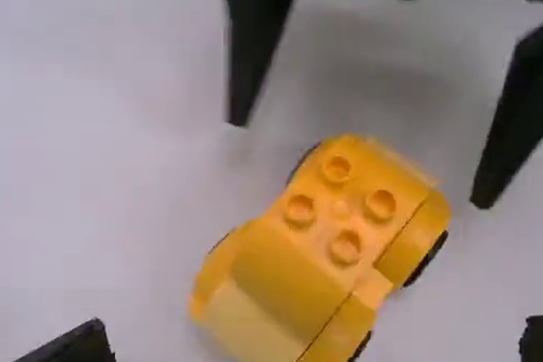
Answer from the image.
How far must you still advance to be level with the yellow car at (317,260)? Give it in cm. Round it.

3 centimeters.

